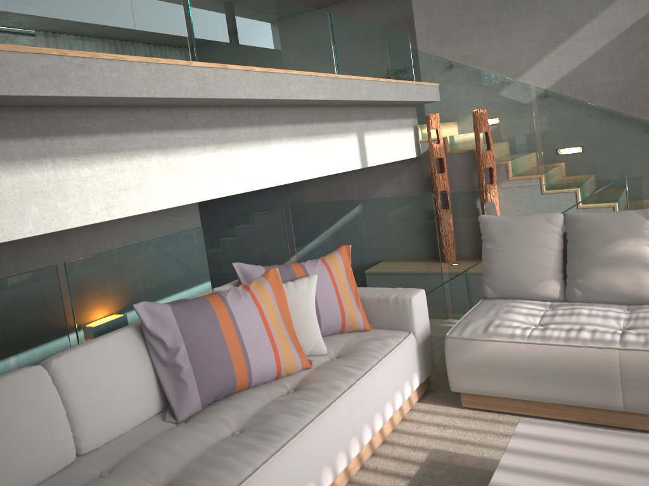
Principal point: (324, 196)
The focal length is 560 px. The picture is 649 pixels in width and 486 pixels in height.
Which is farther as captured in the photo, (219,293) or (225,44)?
(225,44)

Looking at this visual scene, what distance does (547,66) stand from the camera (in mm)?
6859

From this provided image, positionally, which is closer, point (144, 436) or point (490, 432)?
point (144, 436)

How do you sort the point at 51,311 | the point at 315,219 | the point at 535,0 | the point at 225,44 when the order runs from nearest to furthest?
the point at 51,311 → the point at 225,44 → the point at 315,219 → the point at 535,0

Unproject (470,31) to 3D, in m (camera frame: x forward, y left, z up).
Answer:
(7.28, -1.90, 2.15)

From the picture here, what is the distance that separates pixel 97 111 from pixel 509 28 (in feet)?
18.7

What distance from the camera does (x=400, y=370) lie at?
2749 mm

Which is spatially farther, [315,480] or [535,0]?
[535,0]

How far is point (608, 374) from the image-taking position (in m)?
2.43

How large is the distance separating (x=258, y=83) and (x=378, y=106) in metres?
2.28

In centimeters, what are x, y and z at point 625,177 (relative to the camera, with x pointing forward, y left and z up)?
(369, -199, 12)

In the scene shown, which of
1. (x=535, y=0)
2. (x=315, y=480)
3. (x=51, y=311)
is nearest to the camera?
(x=315, y=480)

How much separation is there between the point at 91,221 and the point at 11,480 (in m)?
1.21

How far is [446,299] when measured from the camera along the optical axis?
5.87 meters

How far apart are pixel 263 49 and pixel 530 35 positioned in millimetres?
4355

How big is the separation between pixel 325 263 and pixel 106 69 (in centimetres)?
147

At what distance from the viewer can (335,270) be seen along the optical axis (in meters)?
3.06

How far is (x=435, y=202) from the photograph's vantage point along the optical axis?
616 centimetres

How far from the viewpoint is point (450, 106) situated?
621cm

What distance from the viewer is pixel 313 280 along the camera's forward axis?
2.91m

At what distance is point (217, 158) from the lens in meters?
3.52

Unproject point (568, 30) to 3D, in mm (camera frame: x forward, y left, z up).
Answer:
(6688, -2910, 1985)

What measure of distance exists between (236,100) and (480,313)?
187 cm
